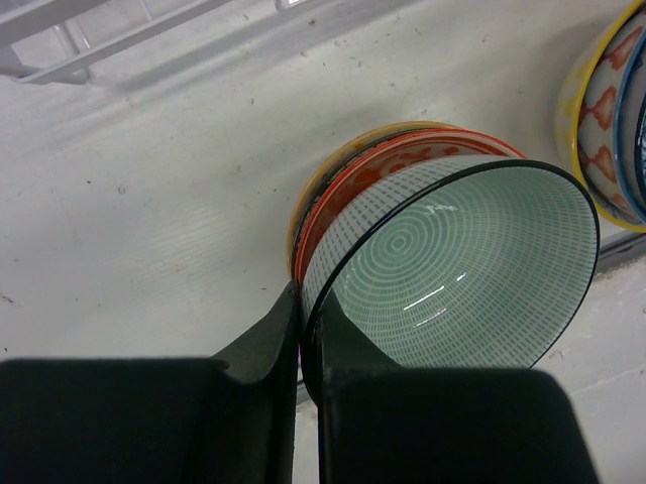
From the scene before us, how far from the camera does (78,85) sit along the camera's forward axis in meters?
0.195

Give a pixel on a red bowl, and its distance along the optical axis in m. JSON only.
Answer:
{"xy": [373, 171], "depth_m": 0.148}

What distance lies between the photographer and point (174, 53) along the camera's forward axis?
0.642ft

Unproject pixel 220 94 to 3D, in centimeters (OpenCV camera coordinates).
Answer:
(-5.7, -7.9, 20.5)

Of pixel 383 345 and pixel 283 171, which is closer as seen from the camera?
pixel 383 345

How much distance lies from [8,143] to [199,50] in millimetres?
109

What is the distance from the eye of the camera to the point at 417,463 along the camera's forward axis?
0.029 m

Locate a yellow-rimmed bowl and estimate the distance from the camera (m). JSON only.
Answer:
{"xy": [569, 111], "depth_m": 0.182}

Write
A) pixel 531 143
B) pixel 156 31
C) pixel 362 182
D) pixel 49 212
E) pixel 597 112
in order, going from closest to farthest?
pixel 362 182 < pixel 597 112 < pixel 156 31 < pixel 49 212 < pixel 531 143

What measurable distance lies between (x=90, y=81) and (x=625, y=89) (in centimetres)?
24.2

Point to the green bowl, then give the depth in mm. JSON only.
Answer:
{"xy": [455, 261], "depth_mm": 171}

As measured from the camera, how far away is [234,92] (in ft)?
0.673

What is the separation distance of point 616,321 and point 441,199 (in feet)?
0.715

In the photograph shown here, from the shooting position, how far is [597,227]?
135 millimetres

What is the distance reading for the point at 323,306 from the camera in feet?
0.378

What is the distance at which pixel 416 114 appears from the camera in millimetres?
220

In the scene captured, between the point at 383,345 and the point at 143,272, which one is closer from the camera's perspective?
the point at 383,345

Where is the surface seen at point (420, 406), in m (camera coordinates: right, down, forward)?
(0.007, 0.013, 0.031)

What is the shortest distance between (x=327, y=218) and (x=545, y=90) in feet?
0.550

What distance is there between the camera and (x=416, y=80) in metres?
0.214
